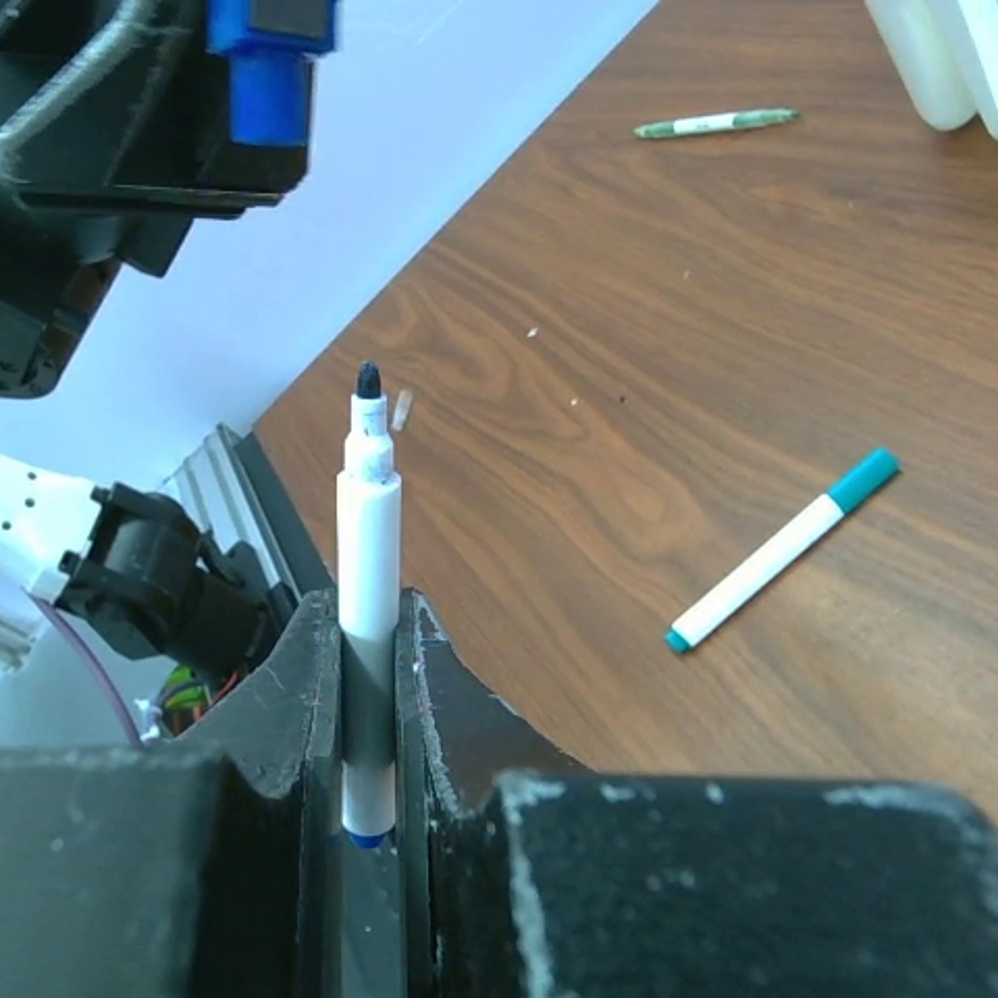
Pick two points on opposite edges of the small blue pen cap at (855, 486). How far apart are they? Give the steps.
Actual span ≈ 3.1 cm
Edges: (836, 504), (892, 455)
Span in the image = √((892 − 836)² + (504 − 455)²) = 74 px
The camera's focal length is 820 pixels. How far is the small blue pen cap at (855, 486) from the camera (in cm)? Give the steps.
Depth = focal length × actual span / span in the image = 820 × 3.1 / 74 = 34.4 cm
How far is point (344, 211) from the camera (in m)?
0.74
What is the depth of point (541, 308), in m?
0.58
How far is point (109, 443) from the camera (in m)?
0.78
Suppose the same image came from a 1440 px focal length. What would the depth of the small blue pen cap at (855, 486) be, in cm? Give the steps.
Depth = focal length × actual span / span in the image = 1440 × 3.1 / 74 = 60.3 cm
